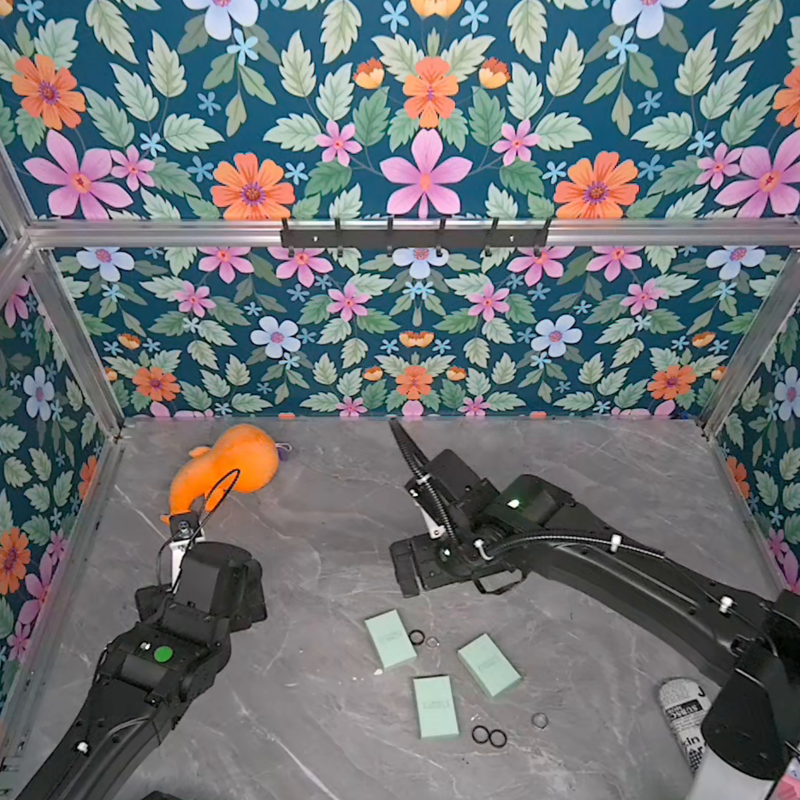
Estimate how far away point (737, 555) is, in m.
1.039
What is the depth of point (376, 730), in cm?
86.4
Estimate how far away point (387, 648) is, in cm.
90.7
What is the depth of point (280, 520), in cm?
108.2
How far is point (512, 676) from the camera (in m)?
0.883
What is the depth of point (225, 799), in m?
0.809
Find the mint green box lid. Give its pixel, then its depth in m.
(435, 709), 0.856 m
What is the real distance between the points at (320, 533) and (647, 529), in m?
0.561
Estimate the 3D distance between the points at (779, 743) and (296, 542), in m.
0.760
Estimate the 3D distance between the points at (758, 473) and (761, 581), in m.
0.227
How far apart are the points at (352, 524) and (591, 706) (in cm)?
47.0
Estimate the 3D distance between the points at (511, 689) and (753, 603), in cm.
46.6
